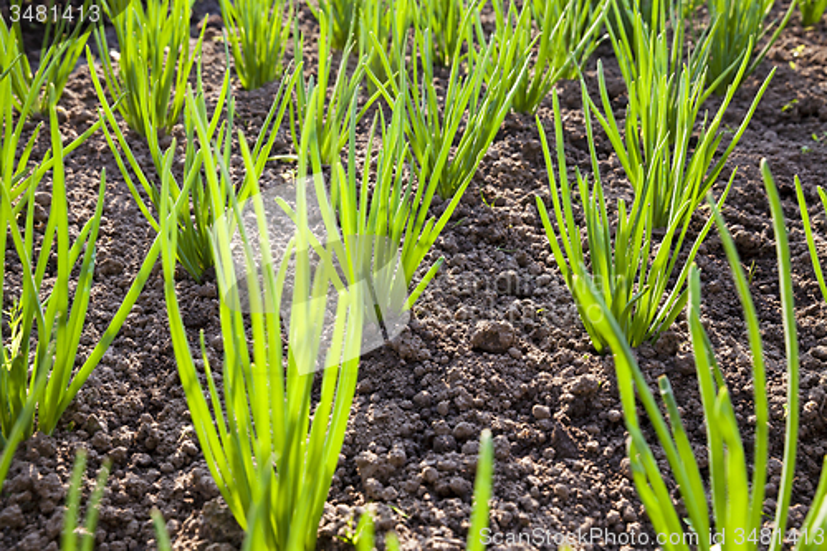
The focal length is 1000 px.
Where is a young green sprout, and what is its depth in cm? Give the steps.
Pixel: (263, 361)
Edges: (240, 133), (286, 546)
Span in pixels = sqrt((286 - 240)**2 + (546 - 133)**2) = 416 px
Real span ~ 22.0 cm
Depth = focal length * real span / span in pixels = 1000 * 22.0 / 416 = 52.9 cm
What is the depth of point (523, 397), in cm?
67.2
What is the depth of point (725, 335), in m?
0.723
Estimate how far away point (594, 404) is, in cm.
66.2
